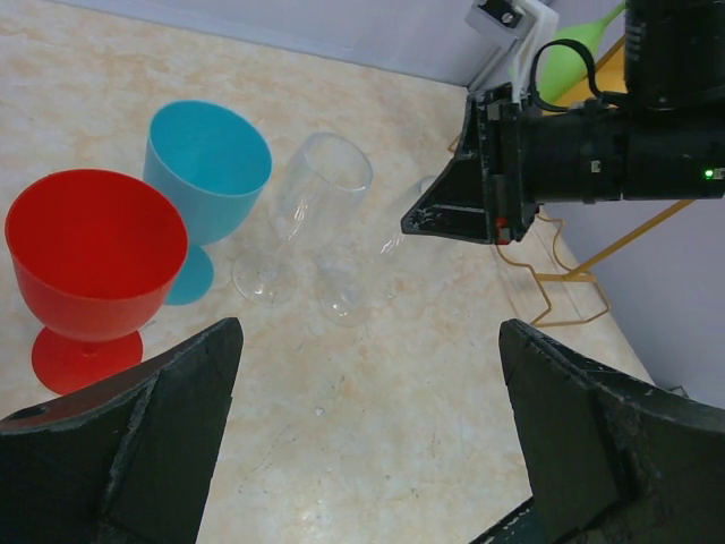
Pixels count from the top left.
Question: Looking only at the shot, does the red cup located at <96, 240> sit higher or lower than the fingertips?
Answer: In the shot, the red cup located at <96, 240> appears higher than the fingertips.

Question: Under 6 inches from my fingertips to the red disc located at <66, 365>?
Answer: no

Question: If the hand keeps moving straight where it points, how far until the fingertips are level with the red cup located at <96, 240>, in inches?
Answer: About 4.1 inches, forward only.

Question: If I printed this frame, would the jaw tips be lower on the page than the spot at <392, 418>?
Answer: No.

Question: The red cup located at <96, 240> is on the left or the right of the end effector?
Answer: Easy: left.

